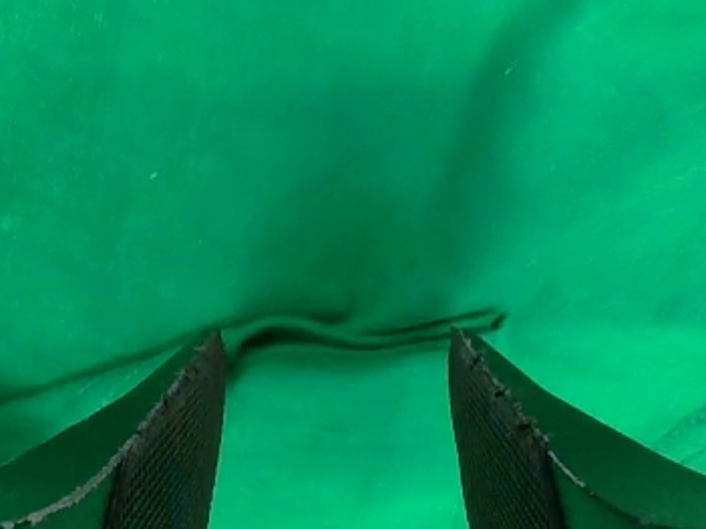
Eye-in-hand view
Along the gripper's forward direction, how far do the fingertips have left to the green cloth at column 99, row 51? Answer in cm. Digits only. -> 3.1
how much do we shift the wrist sideways to center the fingers on the green cloth at column 99, row 51
Answer in cm. Digits only. Count left as positive. -> 4.2
